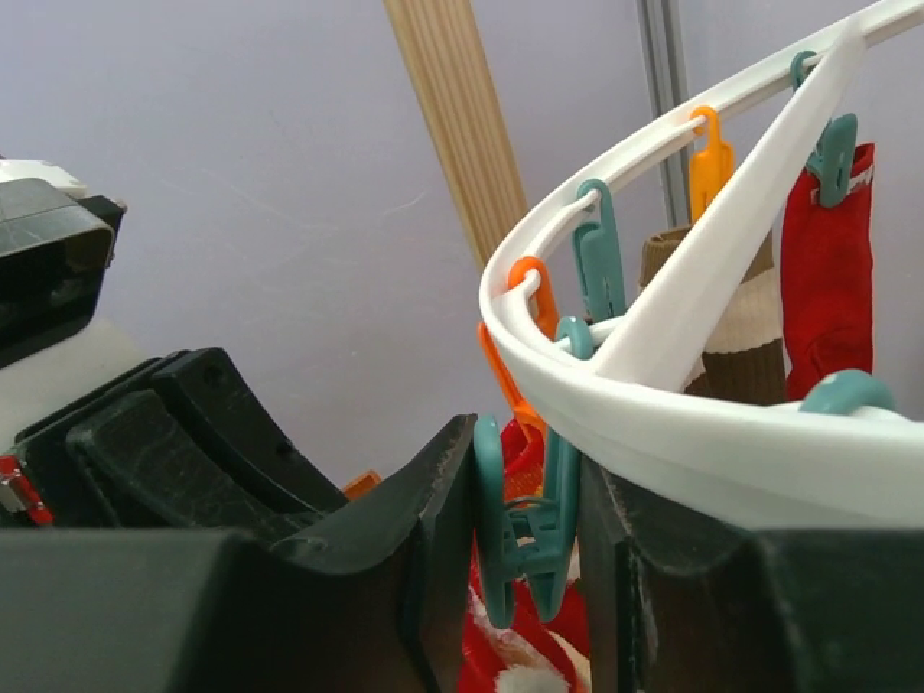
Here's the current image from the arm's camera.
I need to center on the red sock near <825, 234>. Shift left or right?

Right, that's it.

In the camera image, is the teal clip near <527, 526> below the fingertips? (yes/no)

Yes.

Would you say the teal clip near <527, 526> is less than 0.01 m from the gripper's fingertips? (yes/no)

No.

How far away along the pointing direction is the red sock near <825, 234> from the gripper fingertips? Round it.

Close to 8 cm.

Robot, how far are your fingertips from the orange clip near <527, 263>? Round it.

5 cm.

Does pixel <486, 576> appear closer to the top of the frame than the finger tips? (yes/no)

No.

